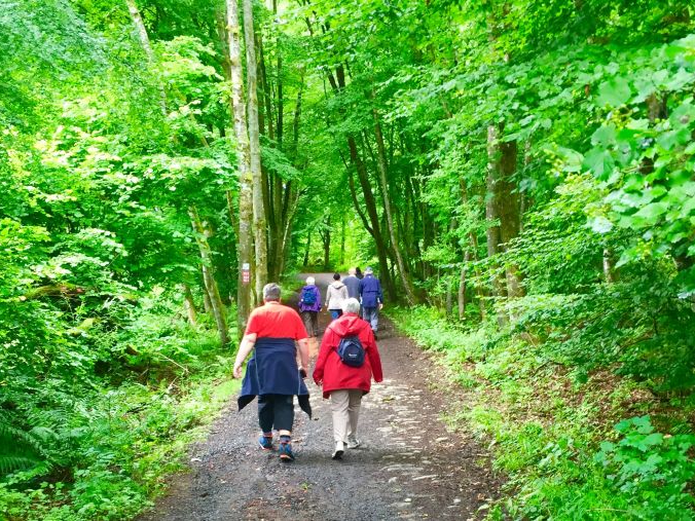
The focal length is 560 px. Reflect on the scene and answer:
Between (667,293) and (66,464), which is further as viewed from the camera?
(66,464)

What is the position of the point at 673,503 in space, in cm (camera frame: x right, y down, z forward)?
(226, 168, 392)

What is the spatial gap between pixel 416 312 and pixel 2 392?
15325 millimetres

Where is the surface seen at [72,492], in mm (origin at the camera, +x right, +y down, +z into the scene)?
(-2626, 2218, 5338)

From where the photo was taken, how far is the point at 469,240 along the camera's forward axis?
1581cm

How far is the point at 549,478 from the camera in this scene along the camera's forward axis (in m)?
5.24

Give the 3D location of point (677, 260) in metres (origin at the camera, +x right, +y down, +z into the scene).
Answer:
(2.86, 0.00, 4.92)

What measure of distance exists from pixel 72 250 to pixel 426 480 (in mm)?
7828

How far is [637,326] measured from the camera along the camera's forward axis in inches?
211

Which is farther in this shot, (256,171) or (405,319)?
(405,319)

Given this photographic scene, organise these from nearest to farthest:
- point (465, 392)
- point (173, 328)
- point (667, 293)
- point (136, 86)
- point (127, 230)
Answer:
point (667, 293)
point (136, 86)
point (465, 392)
point (127, 230)
point (173, 328)

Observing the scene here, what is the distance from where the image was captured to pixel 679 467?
4.06 metres

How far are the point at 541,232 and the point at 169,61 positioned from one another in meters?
10.6

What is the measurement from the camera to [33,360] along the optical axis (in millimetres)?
7191

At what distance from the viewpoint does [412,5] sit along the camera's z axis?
282 inches

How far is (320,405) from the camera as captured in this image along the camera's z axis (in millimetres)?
9815

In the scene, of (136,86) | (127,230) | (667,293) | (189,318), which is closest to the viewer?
(667,293)

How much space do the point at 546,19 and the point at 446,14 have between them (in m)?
1.88

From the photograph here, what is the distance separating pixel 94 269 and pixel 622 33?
8.98m

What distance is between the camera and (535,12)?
21.3 feet

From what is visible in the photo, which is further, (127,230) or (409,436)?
(127,230)

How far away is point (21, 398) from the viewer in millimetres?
6483

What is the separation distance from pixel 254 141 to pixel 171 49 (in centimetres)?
307
